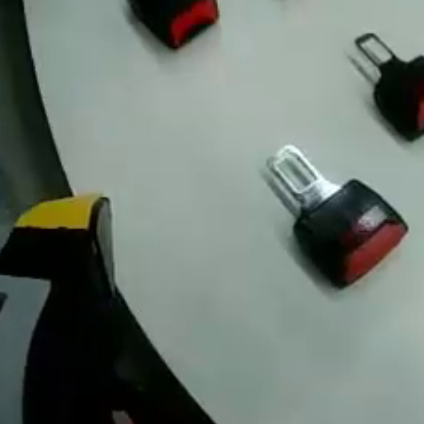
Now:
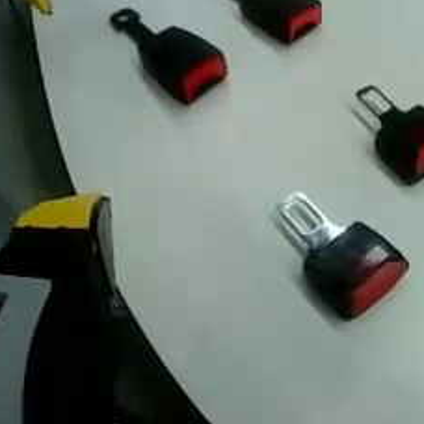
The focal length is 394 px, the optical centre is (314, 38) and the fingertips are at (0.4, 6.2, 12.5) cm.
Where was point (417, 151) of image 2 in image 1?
[418, 105]
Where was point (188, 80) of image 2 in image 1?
[177, 24]
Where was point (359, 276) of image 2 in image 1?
[355, 239]
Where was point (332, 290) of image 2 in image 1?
[324, 254]
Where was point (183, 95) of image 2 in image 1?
[171, 39]
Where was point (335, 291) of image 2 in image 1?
[328, 255]
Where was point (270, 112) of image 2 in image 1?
[263, 58]
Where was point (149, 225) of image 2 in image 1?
[135, 180]
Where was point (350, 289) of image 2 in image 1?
[344, 253]
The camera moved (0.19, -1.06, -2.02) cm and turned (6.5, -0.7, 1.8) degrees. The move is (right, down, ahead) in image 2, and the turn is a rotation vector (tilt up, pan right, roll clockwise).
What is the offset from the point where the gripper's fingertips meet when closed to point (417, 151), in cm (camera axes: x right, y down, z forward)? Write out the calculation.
Same point in image 1: (418, 105)
Lens distortion: too large to triangulate
Estimated depth ≈ 27.0 cm
Right of the camera ≈ 7.4 cm
Down from the camera ≈ 8.1 cm
From the fingertips = (right, down, depth) - fingertips = (7.4, 8.1, 27.0) - (0.4, 6.2, 12.5) = (7.0, 1.9, 14.5) cm
Between the fingers? no
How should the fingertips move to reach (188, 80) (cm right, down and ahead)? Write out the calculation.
Same point in image 1: (177, 24)
Lens distortion: small
Corrected for the turn = (177, 24) rotated by (-6.5, 0.7, -1.8) degrees = (182, 73)
Shift in y = 73 - 80 = -7 px, too small to triangulate
Estimated depth ≈ 30.4 cm
Right of the camera ≈ -10.1 cm
Down from the camera ≈ 3.4 cm
From the fingertips = (right, down, depth) - fingertips = (-10.1, 3.4, 30.4) - (0.4, 6.2, 12.5) = (-10.5, -2.8, 17.9) cm
Between the fingers? no
